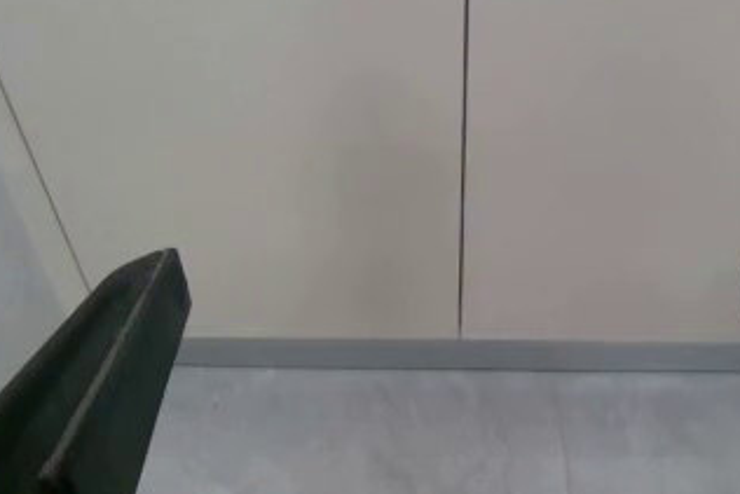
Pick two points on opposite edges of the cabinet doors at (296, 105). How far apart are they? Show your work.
Real size ≈ 40.0 cm
Endpoints: (15, 105), (460, 105)
Apparent size = 460 − 15 = 445 px
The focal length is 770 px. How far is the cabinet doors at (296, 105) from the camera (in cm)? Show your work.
Distance from the camera = focal length × real size / apparent size = 770 × 40.0 / 445 = 69.2 cm
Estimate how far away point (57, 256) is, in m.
0.824
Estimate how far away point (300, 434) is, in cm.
96.8
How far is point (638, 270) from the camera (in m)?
0.803
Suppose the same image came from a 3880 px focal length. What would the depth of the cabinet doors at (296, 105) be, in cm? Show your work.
Distance from the camera = focal length × real size / apparent size = 3880 × 40.0 / 445 = 348.8 cm
